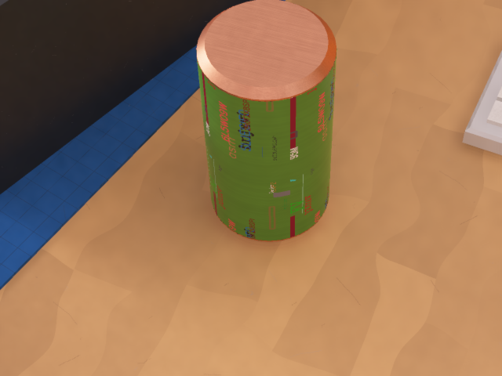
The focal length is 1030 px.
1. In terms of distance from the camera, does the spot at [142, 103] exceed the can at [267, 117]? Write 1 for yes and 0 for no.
1
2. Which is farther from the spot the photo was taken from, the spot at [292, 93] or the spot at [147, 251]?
the spot at [147, 251]
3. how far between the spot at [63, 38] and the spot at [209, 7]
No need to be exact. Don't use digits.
five inches
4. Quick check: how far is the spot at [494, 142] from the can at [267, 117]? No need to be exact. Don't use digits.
seven inches
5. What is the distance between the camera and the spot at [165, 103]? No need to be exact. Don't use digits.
twenty-four inches
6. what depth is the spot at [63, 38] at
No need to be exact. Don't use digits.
twenty-two inches
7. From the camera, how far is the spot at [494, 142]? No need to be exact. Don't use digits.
twenty-three inches
